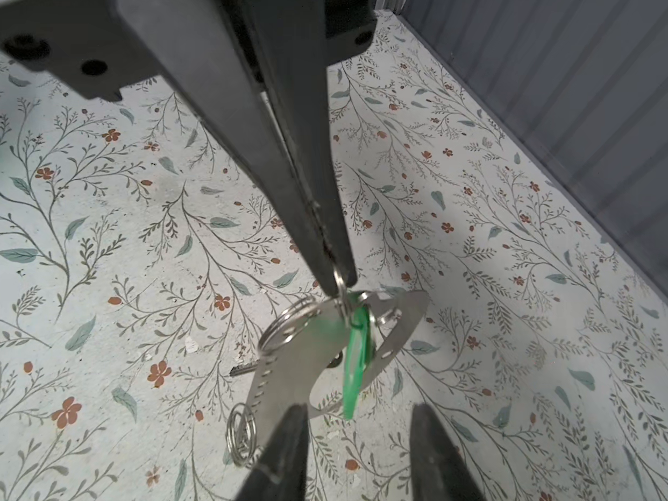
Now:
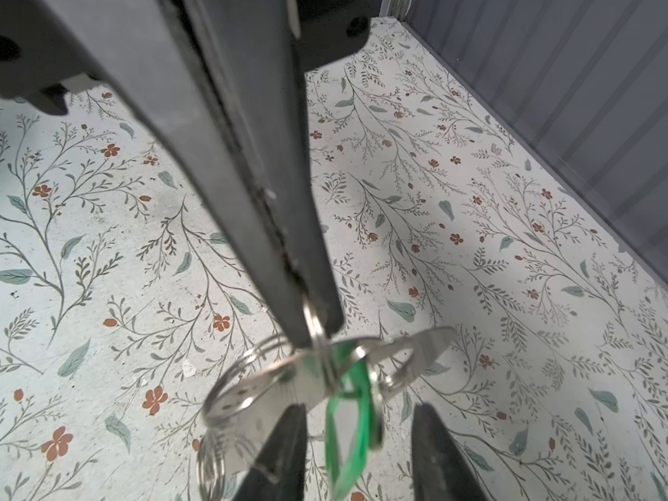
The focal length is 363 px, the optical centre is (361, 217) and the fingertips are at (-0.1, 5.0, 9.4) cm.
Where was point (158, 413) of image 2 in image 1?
[163, 385]
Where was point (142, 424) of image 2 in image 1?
[147, 395]
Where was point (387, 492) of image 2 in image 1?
[379, 459]
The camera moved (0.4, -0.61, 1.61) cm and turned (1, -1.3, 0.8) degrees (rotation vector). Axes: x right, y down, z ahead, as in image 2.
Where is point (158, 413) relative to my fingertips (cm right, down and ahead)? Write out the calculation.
In image 1: (163, 385)
Lens distortion: small, but non-square pixels can throw off triangulation
Depth by eye ≈ 28.6 cm
Right of the camera ≈ -16.0 cm
Down from the camera ≈ 14.5 cm
Offset = (right, down, depth) − fingertips = (-16.0, 14.5, 28.6) − (-0.1, 5.0, 9.4) = (-15.9, 9.5, 19.2) cm
If I closed now, would that point be between the fingertips? no
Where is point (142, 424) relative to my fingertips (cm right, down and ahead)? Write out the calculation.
In image 1: (147, 395)
Lens distortion: small, but non-square pixels can throw off triangulation
Depth by eye ≈ 28.0 cm
Right of the camera ≈ -16.9 cm
Down from the camera ≈ 15.0 cm
Offset = (right, down, depth) − fingertips = (-16.9, 15.0, 28.0) − (-0.1, 5.0, 9.4) = (-16.8, 10.0, 18.6) cm
If I closed now, would that point be between the fingertips? no
